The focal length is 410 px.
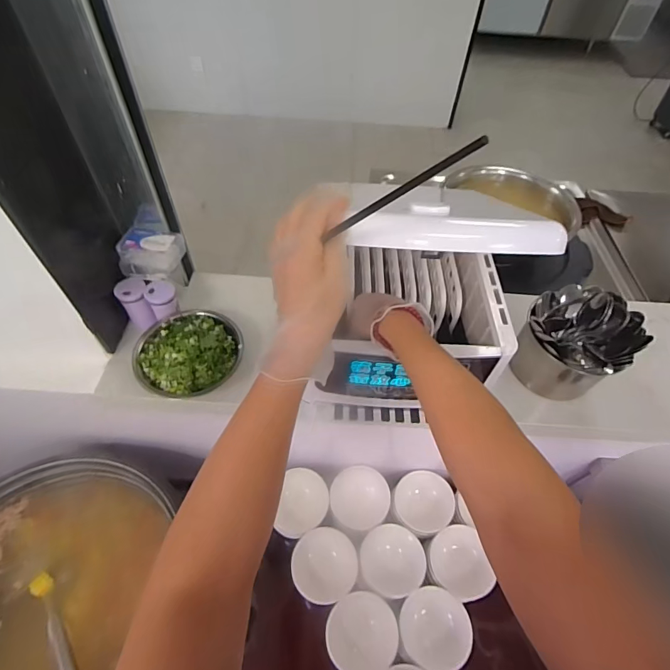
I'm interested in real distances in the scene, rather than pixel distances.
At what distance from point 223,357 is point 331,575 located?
46.1cm

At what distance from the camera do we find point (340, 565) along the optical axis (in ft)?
2.483

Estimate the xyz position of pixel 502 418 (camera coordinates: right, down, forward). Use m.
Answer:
(0.140, 0.069, 0.339)

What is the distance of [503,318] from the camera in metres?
0.499

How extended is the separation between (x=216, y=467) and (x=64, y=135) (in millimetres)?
490

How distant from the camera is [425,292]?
21.67 inches

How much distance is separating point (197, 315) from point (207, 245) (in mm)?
1986

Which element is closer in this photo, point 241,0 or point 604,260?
point 604,260

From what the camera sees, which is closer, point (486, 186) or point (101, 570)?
point (101, 570)

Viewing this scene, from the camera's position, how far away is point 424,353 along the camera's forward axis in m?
0.401

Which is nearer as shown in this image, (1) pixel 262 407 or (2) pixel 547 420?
(1) pixel 262 407

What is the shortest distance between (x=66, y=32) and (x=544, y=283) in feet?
3.476

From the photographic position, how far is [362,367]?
0.476 m

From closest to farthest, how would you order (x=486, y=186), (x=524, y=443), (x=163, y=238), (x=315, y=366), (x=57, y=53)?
1. (x=524, y=443)
2. (x=315, y=366)
3. (x=57, y=53)
4. (x=163, y=238)
5. (x=486, y=186)

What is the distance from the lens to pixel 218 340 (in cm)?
62.9

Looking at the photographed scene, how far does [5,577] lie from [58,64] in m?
0.767

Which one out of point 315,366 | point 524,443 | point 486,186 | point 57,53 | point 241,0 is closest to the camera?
point 524,443

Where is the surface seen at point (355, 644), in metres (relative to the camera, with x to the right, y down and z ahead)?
(0.035, 0.532, 0.698)

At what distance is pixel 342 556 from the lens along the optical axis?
763mm

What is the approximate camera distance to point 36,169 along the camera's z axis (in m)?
0.539

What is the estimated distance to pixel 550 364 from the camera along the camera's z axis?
2.031 feet

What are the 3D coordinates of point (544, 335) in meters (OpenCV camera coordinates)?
(0.300, 0.000, 0.582)

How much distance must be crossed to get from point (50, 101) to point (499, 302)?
60.6 centimetres
